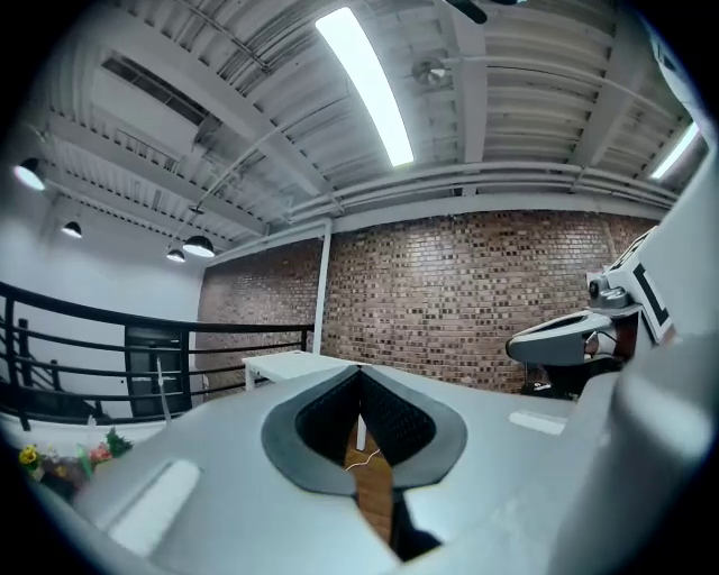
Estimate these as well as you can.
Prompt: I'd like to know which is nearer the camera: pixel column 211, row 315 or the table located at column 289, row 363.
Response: table located at column 289, row 363

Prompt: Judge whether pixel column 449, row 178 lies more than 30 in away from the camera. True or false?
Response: true

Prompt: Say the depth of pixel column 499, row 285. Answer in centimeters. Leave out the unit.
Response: 150.3

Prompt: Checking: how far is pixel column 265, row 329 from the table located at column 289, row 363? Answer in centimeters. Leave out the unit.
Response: 67.5

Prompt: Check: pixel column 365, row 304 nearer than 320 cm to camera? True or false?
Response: true

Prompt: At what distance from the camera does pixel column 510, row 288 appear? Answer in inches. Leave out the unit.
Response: 56.9

